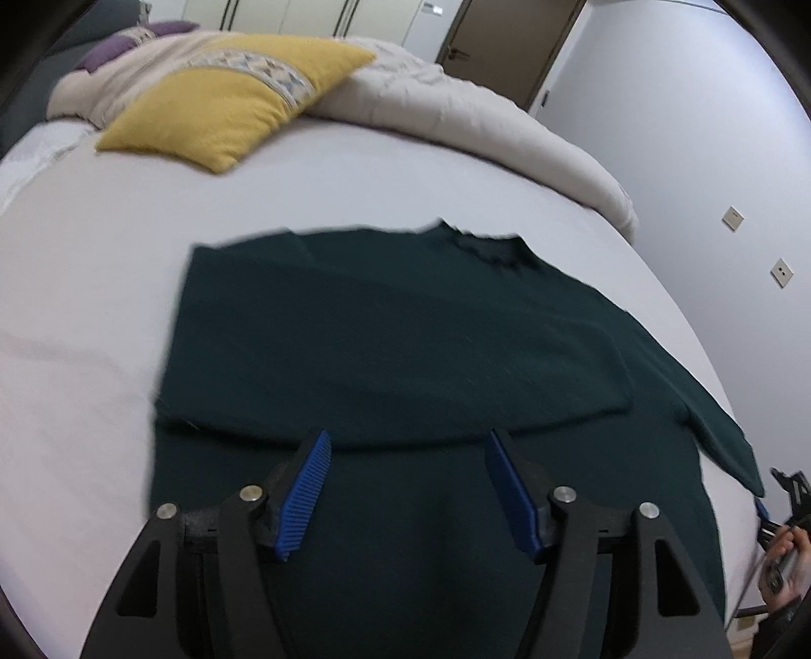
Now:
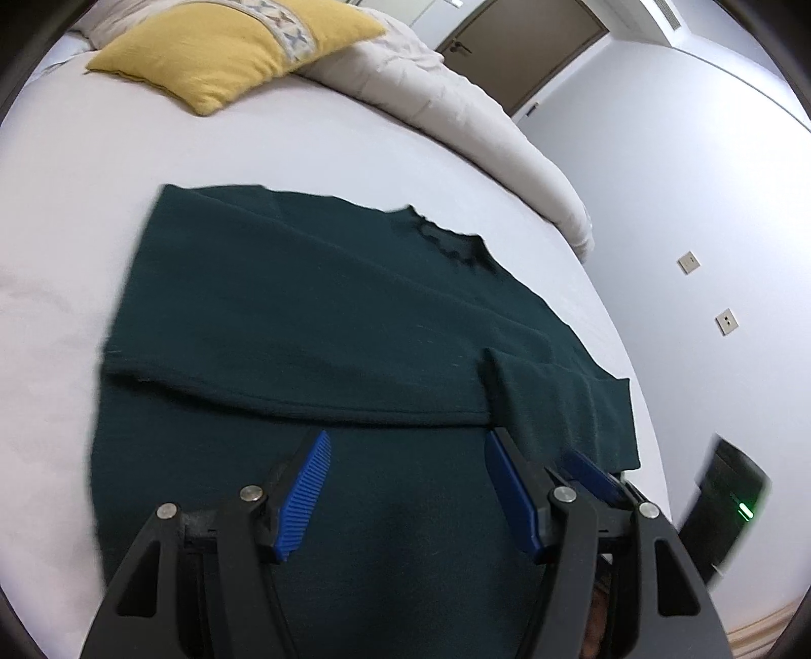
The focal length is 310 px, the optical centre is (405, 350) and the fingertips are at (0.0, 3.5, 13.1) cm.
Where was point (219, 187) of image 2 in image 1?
[247, 238]
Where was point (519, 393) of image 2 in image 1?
[576, 390]
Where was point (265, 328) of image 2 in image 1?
[303, 365]
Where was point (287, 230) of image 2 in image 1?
[314, 270]
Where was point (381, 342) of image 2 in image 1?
[425, 362]
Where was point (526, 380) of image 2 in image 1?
[582, 376]
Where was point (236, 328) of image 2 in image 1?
[275, 368]
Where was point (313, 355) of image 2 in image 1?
[353, 383]
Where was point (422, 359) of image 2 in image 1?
[470, 372]
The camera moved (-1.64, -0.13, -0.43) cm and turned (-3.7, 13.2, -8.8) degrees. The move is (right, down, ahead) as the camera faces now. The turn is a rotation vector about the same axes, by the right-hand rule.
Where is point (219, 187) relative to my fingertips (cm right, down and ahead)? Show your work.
In image 1: (247, 238)
Lens distortion: too large to triangulate
Estimated depth ~ 17.8 cm
Right of the camera ~ -13.9 cm
Down from the camera ~ -12.2 cm
From the fingertips = (right, down, depth) - fingertips = (-13.9, -12.2, 17.8) - (0.0, 3.5, 13.1) = (-13.9, -15.7, 4.7) cm
Would closing now pinch that exact spot? no
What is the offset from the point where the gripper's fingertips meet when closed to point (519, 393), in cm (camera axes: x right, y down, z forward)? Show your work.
In image 1: (576, 390)
Lens distortion: too large to triangulate
Estimated depth ~ 21.2 cm
Right of the camera ~ 8.3 cm
Down from the camera ~ 3.1 cm
From the fingertips = (right, down, depth) - fingertips = (8.3, 3.1, 21.2) - (0.0, 3.5, 13.1) = (8.3, -0.4, 8.1) cm
Would closing now pinch that exact spot? no
